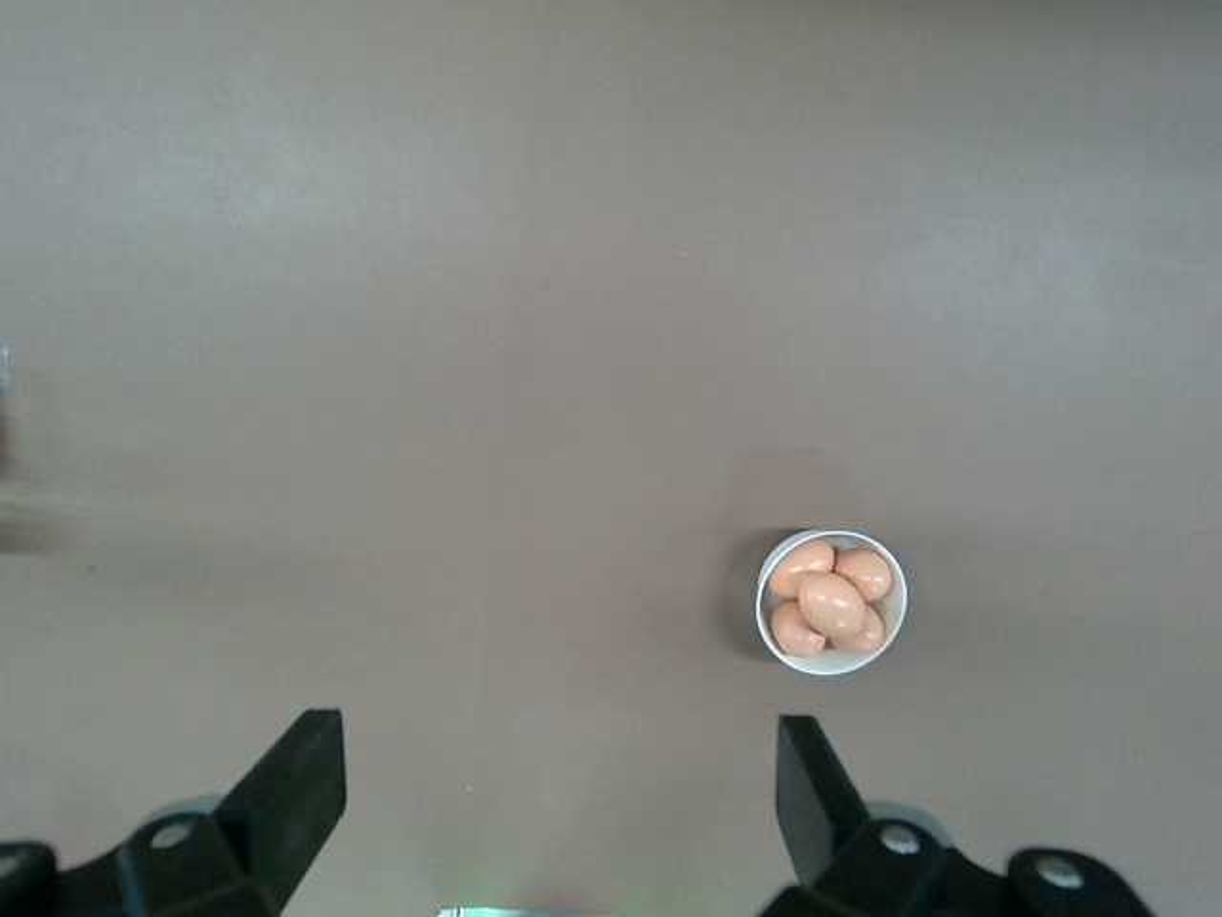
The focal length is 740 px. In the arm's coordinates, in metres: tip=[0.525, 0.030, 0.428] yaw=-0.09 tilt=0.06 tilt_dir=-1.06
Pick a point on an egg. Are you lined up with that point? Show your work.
Egg: at (812, 554)
Where the gripper would land: (578, 448)
Error right in the picture ≈ 0.181 m
Error up in the picture ≈ -0.082 m
Picture right, in the arm's axes = (cos(yaw), sin(yaw)) = (cos(-0.09), sin(-0.09)) = (0.996, -0.090)
Picture up, in the arm's axes = (-sin(yaw), cos(yaw)) = (0.090, 0.996)
Move = error right * picture right + error up * picture up = 0.181 * (0.996, -0.090) + (-0.082) * (0.090, 0.996) = (0.173, -0.098) m
Goal = tip + move = (0.525, 0.030) + (0.173, -0.098) = (0.698, -0.068) m
Distance to move = sqrt(0.173^2 + (-0.098)^2) = 0.199 m
Lined up (within 0.02 m)? 0.199 >= 0.02, so no
